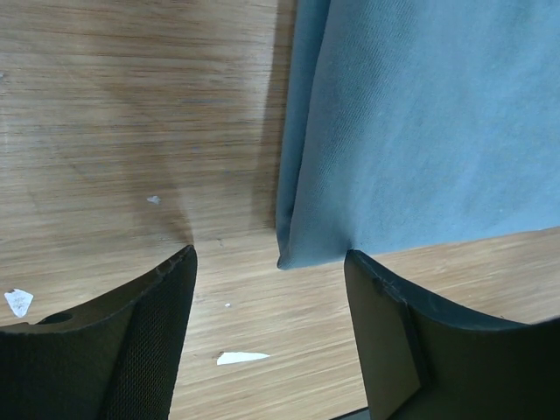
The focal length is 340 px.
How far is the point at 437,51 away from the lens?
0.124 m

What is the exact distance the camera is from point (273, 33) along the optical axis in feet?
0.378

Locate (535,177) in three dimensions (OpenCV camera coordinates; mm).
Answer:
(135, -18, 180)

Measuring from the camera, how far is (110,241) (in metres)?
0.138

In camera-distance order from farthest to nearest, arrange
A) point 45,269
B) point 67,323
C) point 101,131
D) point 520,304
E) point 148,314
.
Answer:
point 520,304 → point 45,269 → point 101,131 → point 148,314 → point 67,323

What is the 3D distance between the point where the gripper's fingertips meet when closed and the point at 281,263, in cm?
1.0

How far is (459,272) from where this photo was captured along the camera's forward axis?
252 millimetres

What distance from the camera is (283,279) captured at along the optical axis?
0.188 meters

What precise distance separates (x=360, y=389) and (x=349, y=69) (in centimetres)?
29.1

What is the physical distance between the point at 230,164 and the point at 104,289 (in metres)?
0.079

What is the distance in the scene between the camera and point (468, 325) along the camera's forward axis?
0.214 feet

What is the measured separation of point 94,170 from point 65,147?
12mm

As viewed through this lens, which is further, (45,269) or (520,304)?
(520,304)

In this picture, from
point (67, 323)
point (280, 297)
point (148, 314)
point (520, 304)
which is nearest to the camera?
point (67, 323)

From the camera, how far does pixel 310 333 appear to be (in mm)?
228

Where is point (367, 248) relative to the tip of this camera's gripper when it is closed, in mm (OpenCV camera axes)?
(44, -1, 14)

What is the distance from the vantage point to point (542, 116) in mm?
162

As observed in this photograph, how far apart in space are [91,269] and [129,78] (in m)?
0.081

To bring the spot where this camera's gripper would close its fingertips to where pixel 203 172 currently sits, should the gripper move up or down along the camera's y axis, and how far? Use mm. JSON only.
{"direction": "up", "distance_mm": 34}

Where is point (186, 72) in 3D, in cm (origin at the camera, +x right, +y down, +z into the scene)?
(-3.1, -4.6, 11.3)

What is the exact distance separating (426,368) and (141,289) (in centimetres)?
7.4

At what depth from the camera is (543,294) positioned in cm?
33.6

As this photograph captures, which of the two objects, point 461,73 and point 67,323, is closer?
point 67,323

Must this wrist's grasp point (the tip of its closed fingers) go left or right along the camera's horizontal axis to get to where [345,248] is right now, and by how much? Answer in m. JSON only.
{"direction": "right", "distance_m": 0.033}

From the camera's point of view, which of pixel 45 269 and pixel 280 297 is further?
pixel 280 297

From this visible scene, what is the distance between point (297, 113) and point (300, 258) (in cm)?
6.2

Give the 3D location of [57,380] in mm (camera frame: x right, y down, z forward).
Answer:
(-36, 27, 55)
